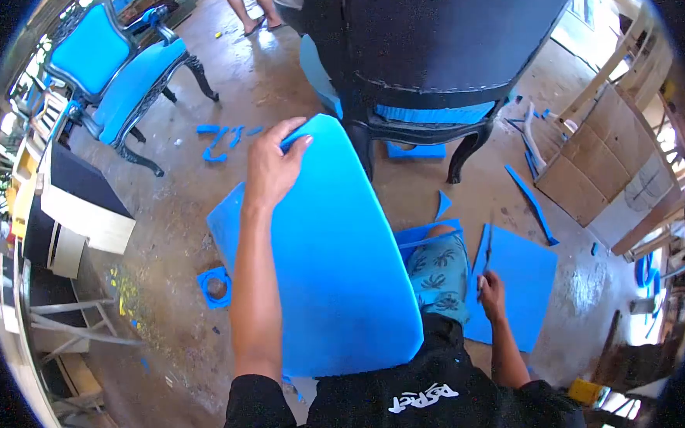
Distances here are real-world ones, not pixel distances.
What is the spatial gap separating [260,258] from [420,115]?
0.39 meters

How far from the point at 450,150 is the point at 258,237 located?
820 millimetres

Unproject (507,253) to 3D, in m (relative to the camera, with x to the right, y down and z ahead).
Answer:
(0.598, 0.144, 0.704)

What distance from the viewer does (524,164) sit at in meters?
0.84

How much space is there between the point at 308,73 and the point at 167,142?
1.19 metres

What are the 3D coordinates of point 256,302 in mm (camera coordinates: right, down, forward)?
(-118, 121, 296)

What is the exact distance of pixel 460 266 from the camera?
1.860 feet

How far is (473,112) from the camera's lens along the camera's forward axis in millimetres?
413

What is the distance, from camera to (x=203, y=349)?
761 mm

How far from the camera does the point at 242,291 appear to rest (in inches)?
11.71

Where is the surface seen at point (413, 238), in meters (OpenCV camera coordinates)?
(0.237, 0.081, 0.772)

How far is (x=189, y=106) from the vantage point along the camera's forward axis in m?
1.12

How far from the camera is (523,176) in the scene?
0.83 meters

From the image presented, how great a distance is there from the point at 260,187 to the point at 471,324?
0.78 m

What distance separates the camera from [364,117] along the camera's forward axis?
482mm

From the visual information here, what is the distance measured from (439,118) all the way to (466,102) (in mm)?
75

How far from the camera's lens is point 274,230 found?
449 mm
